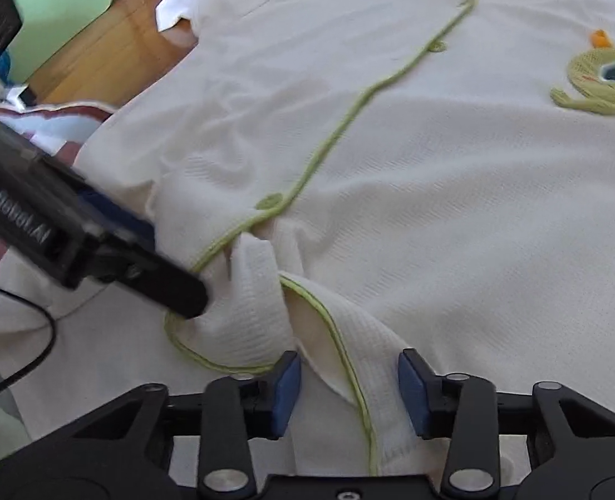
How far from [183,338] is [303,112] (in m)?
0.177

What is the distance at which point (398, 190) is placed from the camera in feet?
0.724

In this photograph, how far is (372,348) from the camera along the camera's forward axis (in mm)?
150

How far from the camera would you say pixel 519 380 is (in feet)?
0.486

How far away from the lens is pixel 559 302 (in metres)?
0.160

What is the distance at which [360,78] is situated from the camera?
0.965ft

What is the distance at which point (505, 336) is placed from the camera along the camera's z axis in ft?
0.528

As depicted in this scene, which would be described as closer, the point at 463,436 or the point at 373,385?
the point at 463,436

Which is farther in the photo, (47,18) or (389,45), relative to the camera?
(47,18)

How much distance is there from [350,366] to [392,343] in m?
0.018

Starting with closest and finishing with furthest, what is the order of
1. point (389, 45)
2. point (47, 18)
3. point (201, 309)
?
1. point (201, 309)
2. point (389, 45)
3. point (47, 18)

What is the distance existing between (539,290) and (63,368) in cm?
27.7

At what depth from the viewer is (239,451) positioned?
65 mm

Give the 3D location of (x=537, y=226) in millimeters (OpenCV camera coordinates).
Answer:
(114, -13, 184)

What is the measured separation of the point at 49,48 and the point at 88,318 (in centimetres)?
95.7

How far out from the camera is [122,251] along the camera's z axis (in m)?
0.178

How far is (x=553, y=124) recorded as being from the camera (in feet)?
0.701

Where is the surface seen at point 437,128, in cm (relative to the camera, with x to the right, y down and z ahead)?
(7.8, -7.6, 24.0)

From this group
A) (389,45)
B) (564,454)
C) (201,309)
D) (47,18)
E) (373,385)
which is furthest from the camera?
(47,18)

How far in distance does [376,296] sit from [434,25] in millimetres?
267

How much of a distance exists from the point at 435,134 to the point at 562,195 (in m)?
0.085

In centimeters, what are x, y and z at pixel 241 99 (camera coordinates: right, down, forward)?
(-5.5, -12.2, 32.0)
